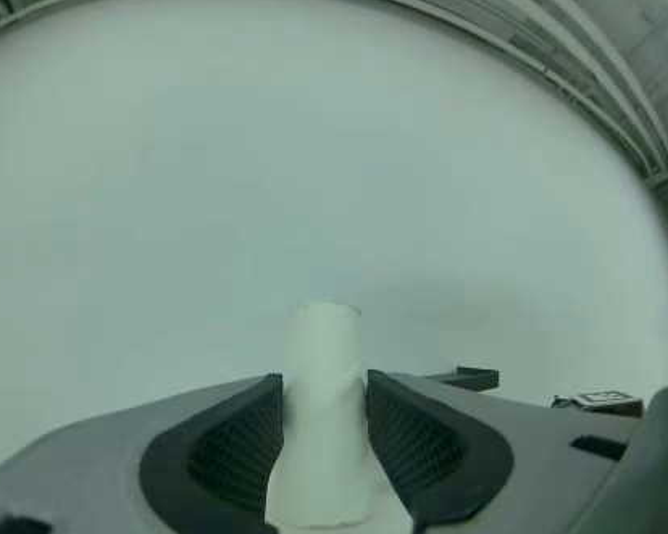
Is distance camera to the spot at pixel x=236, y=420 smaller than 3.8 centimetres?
No.
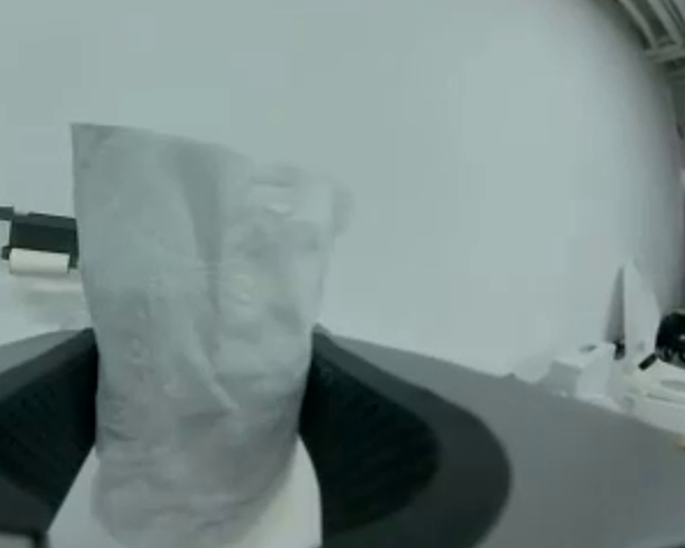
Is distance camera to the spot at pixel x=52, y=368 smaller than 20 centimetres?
Yes.
